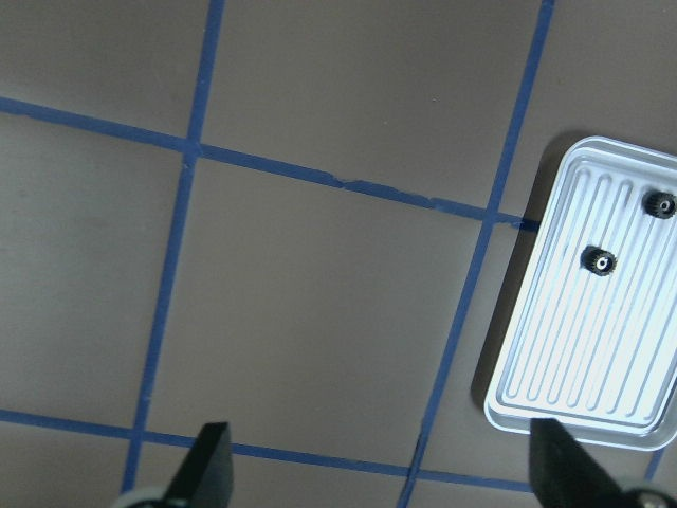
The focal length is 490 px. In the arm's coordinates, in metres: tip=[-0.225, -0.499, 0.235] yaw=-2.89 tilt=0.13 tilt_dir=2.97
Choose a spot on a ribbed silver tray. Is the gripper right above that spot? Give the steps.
Ribbed silver tray: pixel (588, 357)
Where the gripper would land: (320, 277)
Gap right in the picture: about 0.239 m
Gap up in the picture: about -0.084 m
Picture right, in the arm's axes = (cos(yaw), sin(yaw)) = (cos(-2.89), sin(-2.89)) = (-0.969, -0.249)
Picture up, in the arm's axes = (-sin(yaw), cos(yaw)) = (0.249, -0.969)
Move = gap right * picture right + gap up * picture up = 0.239 * (-0.969, -0.249) + (-0.084) * (0.249, -0.969) = (-0.253, 0.022) m
Goal = tip + move = (-0.225, -0.499) + (-0.253, 0.022) = (-0.478, -0.477) m
Distance to move = sqrt((-0.253)^2 + 0.022^2) = 0.254 m
Lined up (within 0.02 m)? 0.254 >= 0.02, so no
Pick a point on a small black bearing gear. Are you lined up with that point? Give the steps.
Small black bearing gear: pixel (659, 203)
Where the gripper would land: (320, 277)
Gap right in the picture: about 0.279 m
Gap up in the picture: about 0.053 m
Picture right, in the arm's axes = (cos(yaw), sin(yaw)) = (cos(-2.89), sin(-2.89)) = (-0.969, -0.249)
Picture up, in the arm's axes = (-sin(yaw), cos(yaw)) = (0.249, -0.969)
Move = gap right * picture right + gap up * picture up = 0.279 * (-0.969, -0.249) + 0.053 * (0.249, -0.969) = (-0.257, -0.121) m
Goal = tip + move = (-0.225, -0.499) + (-0.257, -0.121) = (-0.482, -0.620) m
Distance to move = sqrt((-0.257)^2 + (-0.121)^2) = 0.284 m
Lined up (within 0.02 m)? 0.284 >= 0.02, so no
